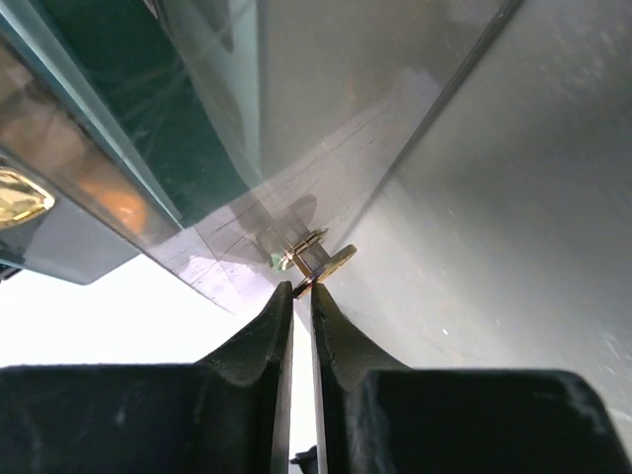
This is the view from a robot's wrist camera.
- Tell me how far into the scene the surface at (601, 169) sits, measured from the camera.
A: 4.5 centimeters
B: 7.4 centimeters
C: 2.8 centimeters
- B: 7.4 centimeters
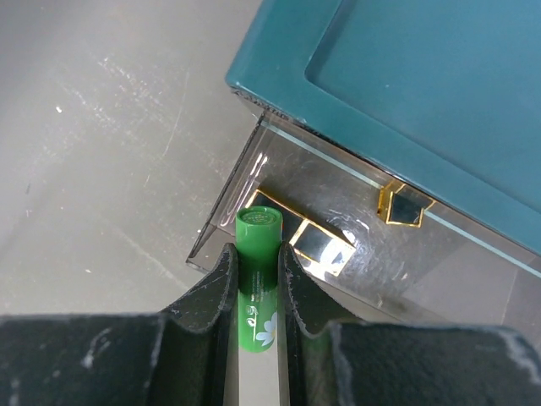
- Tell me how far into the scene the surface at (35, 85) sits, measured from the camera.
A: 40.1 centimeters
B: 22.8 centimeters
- B: 22.8 centimeters
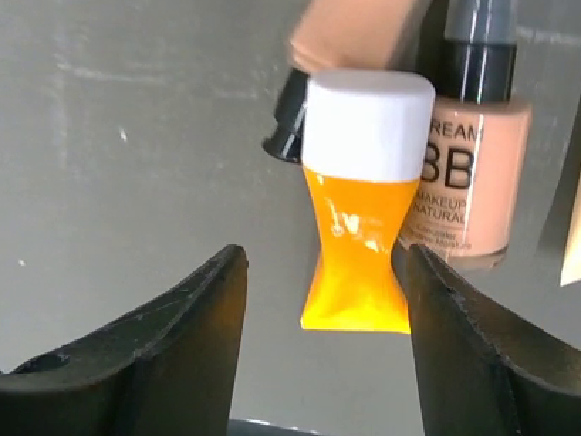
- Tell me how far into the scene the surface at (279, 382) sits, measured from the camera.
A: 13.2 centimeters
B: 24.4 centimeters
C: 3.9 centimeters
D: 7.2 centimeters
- B: 24.4 centimeters
